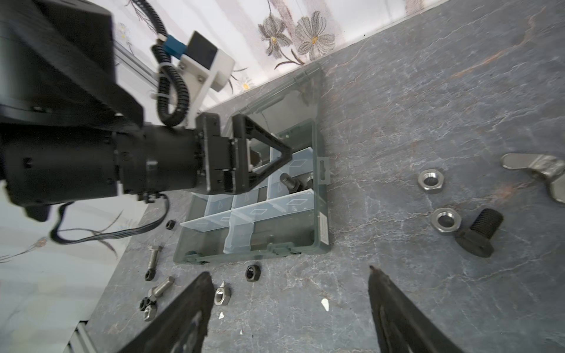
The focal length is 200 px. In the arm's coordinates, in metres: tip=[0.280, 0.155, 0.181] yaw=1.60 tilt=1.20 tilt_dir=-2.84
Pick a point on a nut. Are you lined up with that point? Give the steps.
Nut: pixel (430, 179)
Where the gripper would land if lowered straight down: (381, 308)
Offset right in the image ≈ 0.089 m
Offset up in the image ≈ 0.114 m
Image right, in the arm's axes = (cos(yaw), sin(yaw)) = (cos(1.60), sin(1.60)) = (-0.029, 1.000)
Image up, in the arm's axes = (-sin(yaw), cos(yaw)) = (-1.000, -0.029)
Move = offset right × image right + offset up × image up = 0.089 × (-0.029, 1.000) + 0.114 × (-1.000, -0.029) = (-0.117, 0.086) m
New position = tip + move = (0.280, 0.155) + (-0.117, 0.086) = (0.163, 0.241) m
Distance to move = √((-0.117)² + 0.086²) = 0.145 m
Lined up (within 0.02 m)? 0.145 ≥ 0.02, so no
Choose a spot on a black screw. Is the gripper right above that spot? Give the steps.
Black screw: pixel (473, 239)
Where the gripper would land if lowered straight down: (381, 308)
Offset right in the image ≈ 0.096 m
Offset up in the image ≈ 0.041 m
Image right, in the arm's axes = (cos(yaw), sin(yaw)) = (cos(1.60), sin(1.60)) = (-0.029, 1.000)
Image up, in the arm's axes = (-sin(yaw), cos(yaw)) = (-1.000, -0.029)
Move = offset right × image right + offset up × image up = 0.096 × (-0.029, 1.000) + 0.041 × (-1.000, -0.029) = (-0.044, 0.095) m
New position = tip + move = (0.280, 0.155) + (-0.044, 0.095) = (0.236, 0.250) m
Distance to move = √((-0.044)² + 0.095²) = 0.105 m
Lined up (within 0.02 m)? 0.105 ≥ 0.02, so no
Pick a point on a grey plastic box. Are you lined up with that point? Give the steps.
Grey plastic box: pixel (263, 223)
Where the gripper would land if lowered straight down: (381, 308)
Offset right in the image ≈ -0.159 m
Offset up in the image ≈ 0.123 m
Image right, in the arm's axes = (cos(yaw), sin(yaw)) = (cos(1.60), sin(1.60)) = (-0.029, 1.000)
Image up, in the arm's axes = (-sin(yaw), cos(yaw)) = (-1.000, -0.029)
Move = offset right × image right + offset up × image up = -0.159 × (-0.029, 1.000) + 0.123 × (-1.000, -0.029) = (-0.118, -0.163) m
New position = tip + move = (0.280, 0.155) + (-0.118, -0.163) = (0.162, -0.008) m
Distance to move = √((-0.118)² + (-0.163)²) = 0.201 m
Lined up (within 0.02 m)? 0.201 ≥ 0.02, so no
